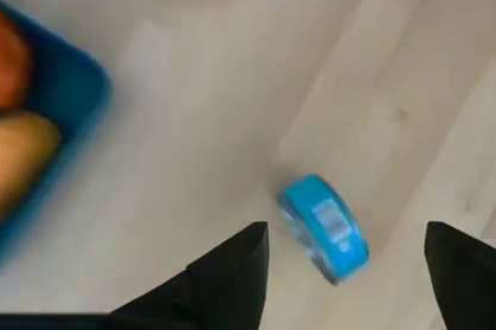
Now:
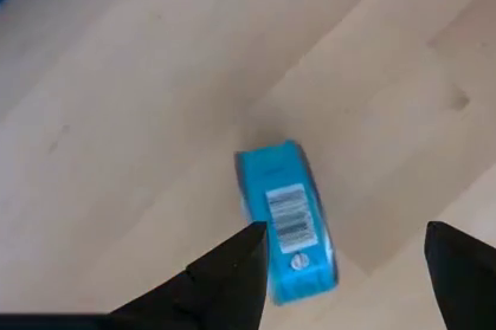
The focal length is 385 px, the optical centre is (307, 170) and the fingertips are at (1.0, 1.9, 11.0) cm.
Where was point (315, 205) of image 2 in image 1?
[342, 205]
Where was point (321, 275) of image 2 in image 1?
[358, 250]
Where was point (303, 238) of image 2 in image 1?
[343, 230]
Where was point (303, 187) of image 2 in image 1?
[331, 199]
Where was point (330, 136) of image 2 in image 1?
[329, 163]
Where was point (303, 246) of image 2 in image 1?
[344, 235]
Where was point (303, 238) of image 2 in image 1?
[343, 230]
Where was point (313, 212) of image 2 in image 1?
[342, 210]
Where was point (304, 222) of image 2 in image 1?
[341, 220]
